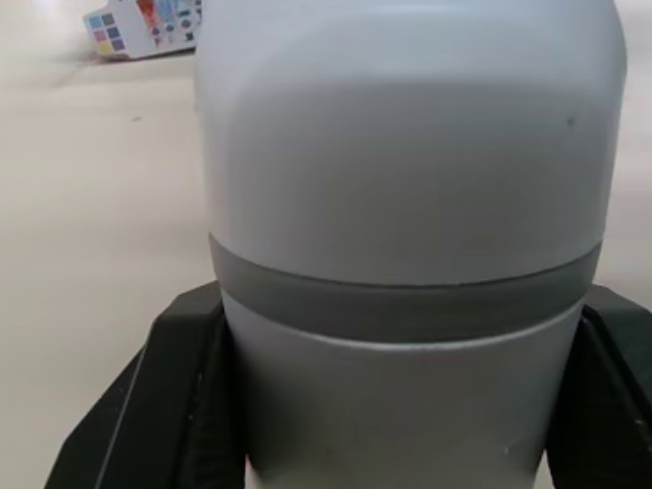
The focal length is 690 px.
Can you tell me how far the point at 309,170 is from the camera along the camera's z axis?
2.40 inches

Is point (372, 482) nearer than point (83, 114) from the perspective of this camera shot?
Yes

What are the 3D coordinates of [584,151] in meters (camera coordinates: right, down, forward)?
(0.023, -0.008, 0.063)

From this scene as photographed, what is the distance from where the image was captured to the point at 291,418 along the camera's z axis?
75mm

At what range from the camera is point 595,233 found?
0.07m

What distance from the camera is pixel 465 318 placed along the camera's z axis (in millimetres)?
64

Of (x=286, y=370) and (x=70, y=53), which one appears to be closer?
(x=286, y=370)

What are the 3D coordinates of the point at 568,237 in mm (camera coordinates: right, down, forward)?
(23, -1, 65)

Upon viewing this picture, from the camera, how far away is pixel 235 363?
8.0 centimetres

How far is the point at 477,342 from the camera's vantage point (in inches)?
2.58

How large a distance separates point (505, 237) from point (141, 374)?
0.128 feet

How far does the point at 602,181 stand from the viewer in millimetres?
66

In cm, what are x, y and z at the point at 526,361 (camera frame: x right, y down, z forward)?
(2.0, 1.2, 7.0)

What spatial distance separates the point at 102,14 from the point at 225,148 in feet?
1.07

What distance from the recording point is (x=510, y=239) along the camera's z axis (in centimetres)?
6.2

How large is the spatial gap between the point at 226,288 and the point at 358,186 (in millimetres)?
21

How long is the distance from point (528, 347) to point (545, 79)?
0.03 meters

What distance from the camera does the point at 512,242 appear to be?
0.205 ft
